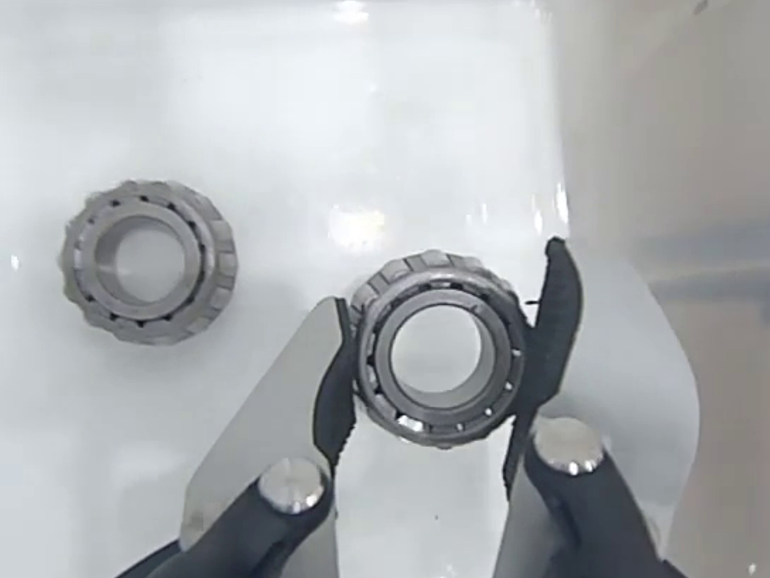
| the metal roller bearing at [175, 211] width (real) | 4 centimetres |
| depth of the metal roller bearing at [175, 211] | 15 centimetres |
